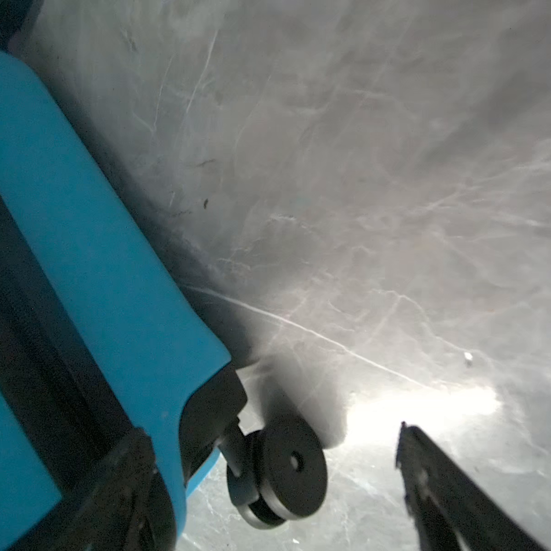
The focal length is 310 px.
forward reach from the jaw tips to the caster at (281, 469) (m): 0.059
